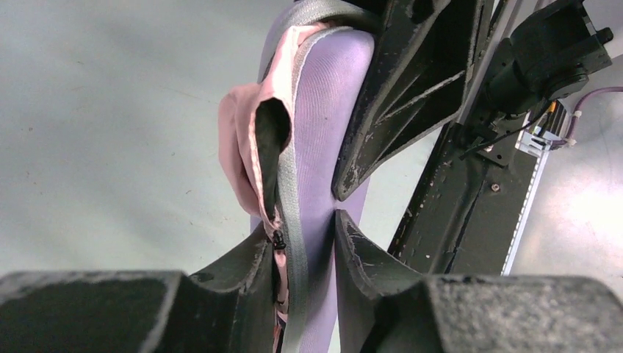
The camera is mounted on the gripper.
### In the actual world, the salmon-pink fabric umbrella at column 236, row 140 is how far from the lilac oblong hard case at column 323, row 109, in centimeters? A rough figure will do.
It's about 3 cm.

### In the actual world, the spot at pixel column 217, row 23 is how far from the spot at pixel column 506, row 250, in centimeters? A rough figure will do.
It's about 49 cm.

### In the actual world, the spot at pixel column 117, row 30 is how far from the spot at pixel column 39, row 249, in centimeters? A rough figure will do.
It's about 30 cm.

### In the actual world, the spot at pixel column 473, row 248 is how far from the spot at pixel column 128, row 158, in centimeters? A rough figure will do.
It's about 44 cm.

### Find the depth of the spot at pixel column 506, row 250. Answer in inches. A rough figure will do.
15 in from the camera.

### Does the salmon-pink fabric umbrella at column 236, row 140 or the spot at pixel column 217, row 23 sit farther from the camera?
The spot at pixel column 217, row 23, it's more distant.

